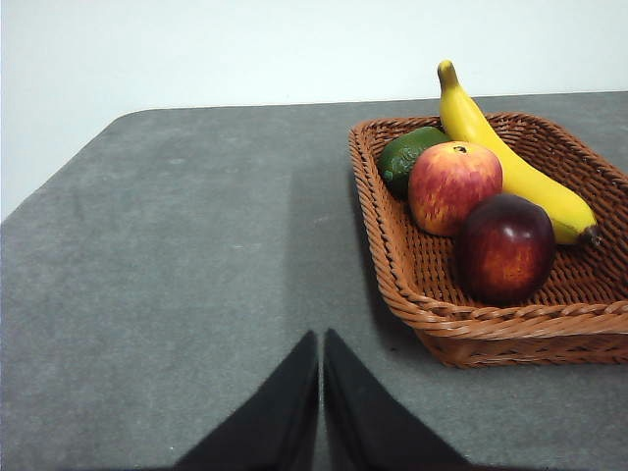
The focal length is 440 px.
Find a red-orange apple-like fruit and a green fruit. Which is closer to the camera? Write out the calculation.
Red-orange apple-like fruit: at (456, 174), depth ~ 32.2 cm
Green fruit: at (399, 154), depth ~ 39.0 cm
Comparison: 32.2 < 39.0
Closer: red-orange apple-like fruit
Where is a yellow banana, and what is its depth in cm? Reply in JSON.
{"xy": [463, 120], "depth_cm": 39.8}
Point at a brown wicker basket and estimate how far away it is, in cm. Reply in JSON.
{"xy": [574, 319], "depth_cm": 21.5}
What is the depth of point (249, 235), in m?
0.39
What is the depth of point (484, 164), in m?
0.33
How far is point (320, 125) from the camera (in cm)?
62.9
